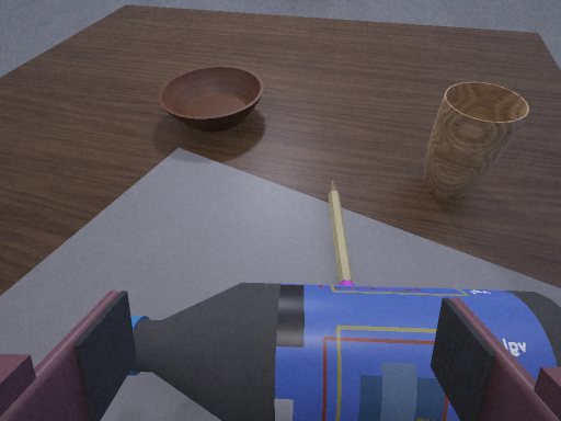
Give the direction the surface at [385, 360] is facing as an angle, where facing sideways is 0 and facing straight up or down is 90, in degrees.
68 deg
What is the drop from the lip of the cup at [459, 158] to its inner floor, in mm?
81mm
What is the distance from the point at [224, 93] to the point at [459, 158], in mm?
282mm
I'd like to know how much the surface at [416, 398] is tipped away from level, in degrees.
46 deg
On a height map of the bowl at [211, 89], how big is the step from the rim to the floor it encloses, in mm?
27mm
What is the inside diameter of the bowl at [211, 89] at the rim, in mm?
110mm
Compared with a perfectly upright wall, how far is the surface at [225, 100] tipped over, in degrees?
89 deg
